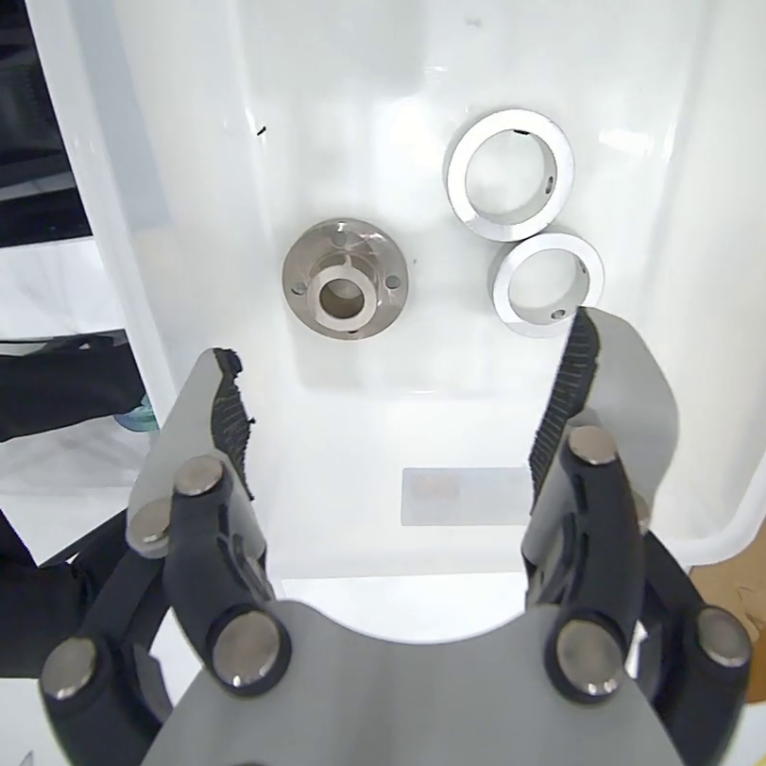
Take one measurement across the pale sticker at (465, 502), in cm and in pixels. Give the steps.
Actual size ≈ 2.5 cm
Edges: (465, 467), (466, 525)
Size in the image = √((466 − 465)² + (525 − 467)²) = 58 px
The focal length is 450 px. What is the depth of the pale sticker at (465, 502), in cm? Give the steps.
Depth = focal length × actual size ÷ size in the image = 450 × 2.5 ÷ 58 = 19.4 cm
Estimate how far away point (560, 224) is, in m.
0.20
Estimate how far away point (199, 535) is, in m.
0.07
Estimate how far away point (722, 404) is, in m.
0.25
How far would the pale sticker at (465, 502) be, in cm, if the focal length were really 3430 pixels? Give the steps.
Depth = focal length × actual size ÷ size in the image = 3430 × 2.5 ÷ 58 = 147.8 cm
